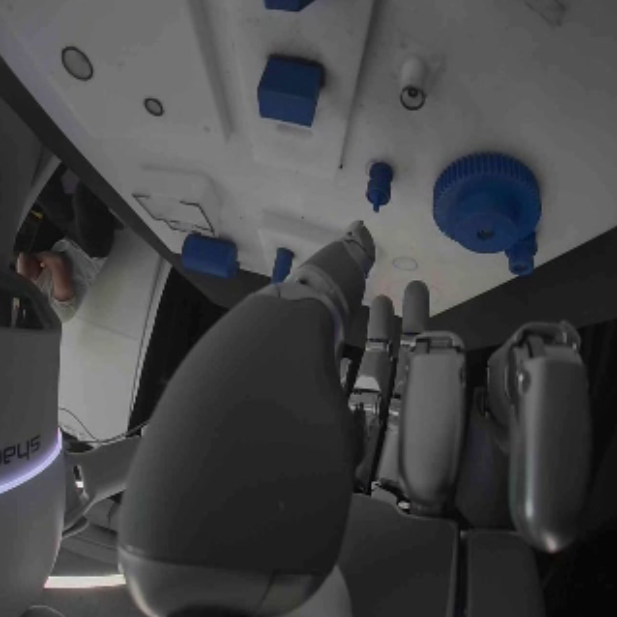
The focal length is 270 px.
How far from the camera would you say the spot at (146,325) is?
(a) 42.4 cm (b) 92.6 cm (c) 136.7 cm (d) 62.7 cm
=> c
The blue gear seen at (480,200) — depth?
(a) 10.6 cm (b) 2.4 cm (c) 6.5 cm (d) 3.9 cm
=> a
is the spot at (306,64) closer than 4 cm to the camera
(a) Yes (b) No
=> b
